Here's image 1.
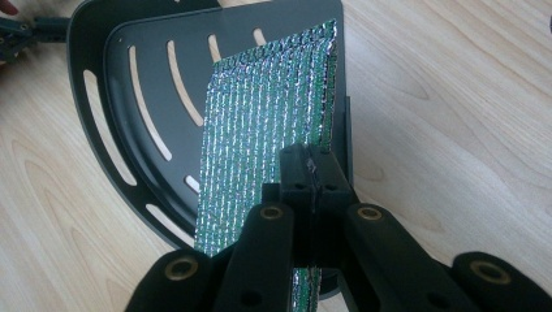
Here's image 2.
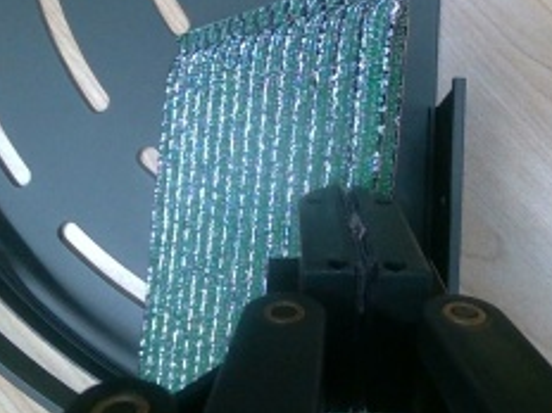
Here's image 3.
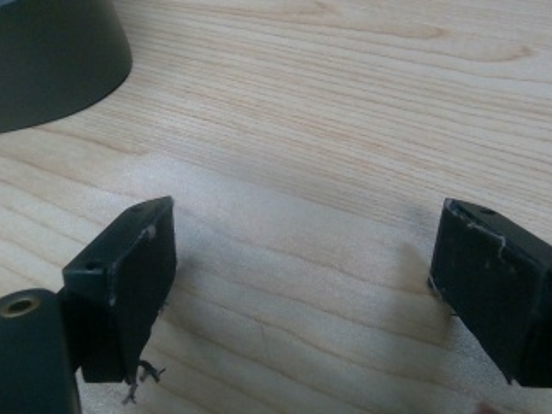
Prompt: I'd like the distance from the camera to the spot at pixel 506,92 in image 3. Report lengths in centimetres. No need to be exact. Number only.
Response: 14

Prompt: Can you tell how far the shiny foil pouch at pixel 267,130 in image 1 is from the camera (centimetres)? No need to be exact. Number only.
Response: 15

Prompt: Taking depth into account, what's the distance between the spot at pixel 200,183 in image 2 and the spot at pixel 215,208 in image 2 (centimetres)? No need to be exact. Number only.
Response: 1

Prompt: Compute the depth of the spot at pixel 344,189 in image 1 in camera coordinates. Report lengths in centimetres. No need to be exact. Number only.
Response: 8

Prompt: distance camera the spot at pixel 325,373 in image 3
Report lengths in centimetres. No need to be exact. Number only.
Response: 9

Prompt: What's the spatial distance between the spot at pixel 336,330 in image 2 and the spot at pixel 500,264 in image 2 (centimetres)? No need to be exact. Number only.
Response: 11

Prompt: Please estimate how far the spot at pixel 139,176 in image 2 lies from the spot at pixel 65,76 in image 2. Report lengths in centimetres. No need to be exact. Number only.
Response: 5

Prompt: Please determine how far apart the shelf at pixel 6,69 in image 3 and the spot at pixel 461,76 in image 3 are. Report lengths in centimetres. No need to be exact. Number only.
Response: 15

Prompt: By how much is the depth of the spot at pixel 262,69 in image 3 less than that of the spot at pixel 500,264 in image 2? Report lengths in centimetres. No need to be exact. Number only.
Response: 3

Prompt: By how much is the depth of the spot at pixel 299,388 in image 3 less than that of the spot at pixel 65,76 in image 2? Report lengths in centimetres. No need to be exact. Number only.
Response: 10

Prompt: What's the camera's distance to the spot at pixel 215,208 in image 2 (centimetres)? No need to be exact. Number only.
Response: 17

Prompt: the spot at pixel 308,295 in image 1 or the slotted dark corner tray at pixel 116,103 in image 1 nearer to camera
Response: spot at pixel 308,295 in image 1

